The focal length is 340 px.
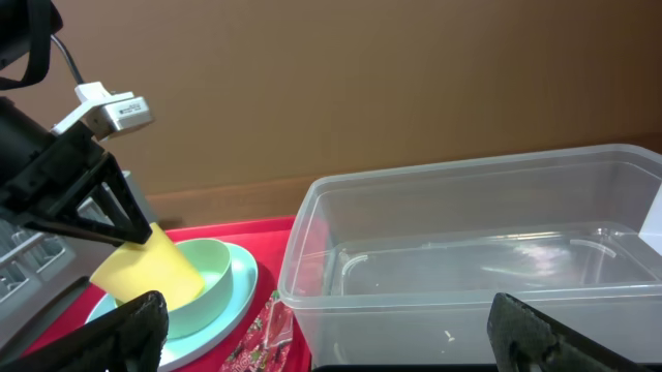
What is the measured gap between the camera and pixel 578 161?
32.2cm

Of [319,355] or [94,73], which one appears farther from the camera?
[94,73]

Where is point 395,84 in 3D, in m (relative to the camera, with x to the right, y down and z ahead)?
(0.110, -0.163, 0.542)

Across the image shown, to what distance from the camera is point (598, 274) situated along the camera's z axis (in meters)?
0.305

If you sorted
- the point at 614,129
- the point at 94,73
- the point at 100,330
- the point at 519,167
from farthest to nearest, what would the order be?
the point at 94,73
the point at 614,129
the point at 519,167
the point at 100,330

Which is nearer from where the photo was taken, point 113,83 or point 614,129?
point 614,129

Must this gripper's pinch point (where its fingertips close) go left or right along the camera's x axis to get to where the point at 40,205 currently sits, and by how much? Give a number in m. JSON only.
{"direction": "left", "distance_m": 0.195}

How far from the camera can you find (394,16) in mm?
497

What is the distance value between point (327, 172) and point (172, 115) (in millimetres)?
301

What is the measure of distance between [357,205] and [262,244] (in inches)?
6.18

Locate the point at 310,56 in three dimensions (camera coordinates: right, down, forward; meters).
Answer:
(-0.027, -0.206, 0.536)

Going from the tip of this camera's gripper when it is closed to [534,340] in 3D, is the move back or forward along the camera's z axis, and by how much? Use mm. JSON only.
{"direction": "back", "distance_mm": 20}

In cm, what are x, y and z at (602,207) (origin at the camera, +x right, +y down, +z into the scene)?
(28.2, 2.3, 34.1)

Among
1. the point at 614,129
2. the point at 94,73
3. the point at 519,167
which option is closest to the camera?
the point at 519,167

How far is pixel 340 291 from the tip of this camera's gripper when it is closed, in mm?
260

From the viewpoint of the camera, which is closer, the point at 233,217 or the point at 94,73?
the point at 233,217

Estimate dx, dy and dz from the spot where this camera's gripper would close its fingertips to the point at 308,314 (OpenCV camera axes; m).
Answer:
(-0.012, 0.050, 0.124)

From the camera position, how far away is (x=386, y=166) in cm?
61.2

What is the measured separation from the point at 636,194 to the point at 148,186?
0.756m

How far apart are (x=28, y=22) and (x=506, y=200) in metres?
0.433

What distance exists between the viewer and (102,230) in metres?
0.262

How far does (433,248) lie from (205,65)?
1.514ft

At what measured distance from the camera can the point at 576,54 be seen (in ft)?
1.626

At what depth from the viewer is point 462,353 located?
0.754 ft

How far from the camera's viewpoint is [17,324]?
34.0 centimetres

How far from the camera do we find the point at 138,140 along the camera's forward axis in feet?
2.095
